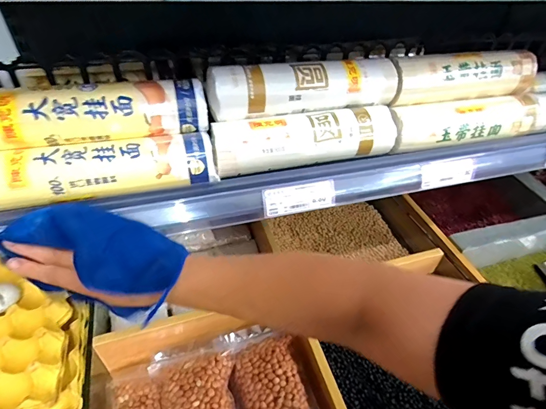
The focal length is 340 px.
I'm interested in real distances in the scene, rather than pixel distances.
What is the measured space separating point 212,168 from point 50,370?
0.383 m

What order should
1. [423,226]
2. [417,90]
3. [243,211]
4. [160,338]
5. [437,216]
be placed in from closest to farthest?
1. [243,211]
2. [417,90]
3. [160,338]
4. [423,226]
5. [437,216]

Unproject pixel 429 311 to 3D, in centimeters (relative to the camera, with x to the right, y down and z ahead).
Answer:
(10.3, 7.1, 22.4)

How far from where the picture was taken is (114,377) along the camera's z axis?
614 mm

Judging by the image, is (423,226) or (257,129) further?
(423,226)

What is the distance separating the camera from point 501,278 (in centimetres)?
78.5

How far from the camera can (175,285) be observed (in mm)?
330

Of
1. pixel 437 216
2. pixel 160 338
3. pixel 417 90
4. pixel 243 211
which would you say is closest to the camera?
pixel 243 211

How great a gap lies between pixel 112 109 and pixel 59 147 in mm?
69

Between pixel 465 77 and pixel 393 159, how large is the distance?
0.512ft

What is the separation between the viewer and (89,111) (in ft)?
1.174

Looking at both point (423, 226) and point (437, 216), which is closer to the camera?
point (423, 226)

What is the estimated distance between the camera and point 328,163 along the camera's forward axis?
1.489 ft

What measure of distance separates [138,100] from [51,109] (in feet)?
0.276

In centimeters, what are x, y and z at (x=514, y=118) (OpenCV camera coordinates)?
(36.1, -12.8, 50.9)

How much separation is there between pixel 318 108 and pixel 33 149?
330 mm

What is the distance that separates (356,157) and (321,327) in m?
0.258

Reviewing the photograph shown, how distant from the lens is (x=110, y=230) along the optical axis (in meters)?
0.357

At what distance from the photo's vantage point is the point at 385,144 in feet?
1.542

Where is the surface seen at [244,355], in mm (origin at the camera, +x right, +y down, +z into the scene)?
(-48, 250, 564)

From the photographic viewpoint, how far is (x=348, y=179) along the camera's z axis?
0.463 meters

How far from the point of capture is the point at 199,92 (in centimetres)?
39.1

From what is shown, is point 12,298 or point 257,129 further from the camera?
point 12,298
